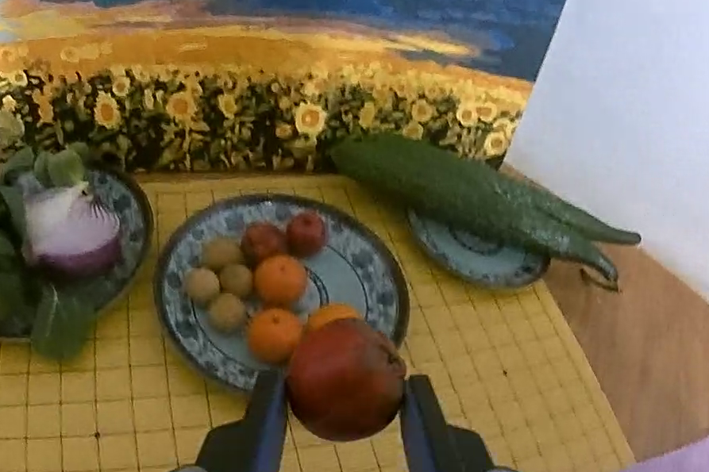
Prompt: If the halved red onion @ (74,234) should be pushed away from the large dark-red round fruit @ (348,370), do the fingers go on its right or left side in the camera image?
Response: Right.

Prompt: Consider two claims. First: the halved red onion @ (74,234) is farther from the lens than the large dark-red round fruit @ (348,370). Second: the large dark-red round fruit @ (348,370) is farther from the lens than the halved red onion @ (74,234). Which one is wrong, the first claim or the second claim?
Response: The second claim.

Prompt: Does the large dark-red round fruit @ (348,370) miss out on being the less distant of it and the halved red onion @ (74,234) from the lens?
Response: No.

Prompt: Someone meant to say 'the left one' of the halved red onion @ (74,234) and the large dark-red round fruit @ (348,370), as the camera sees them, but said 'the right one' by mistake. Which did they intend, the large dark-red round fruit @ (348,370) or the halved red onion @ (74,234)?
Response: The halved red onion.

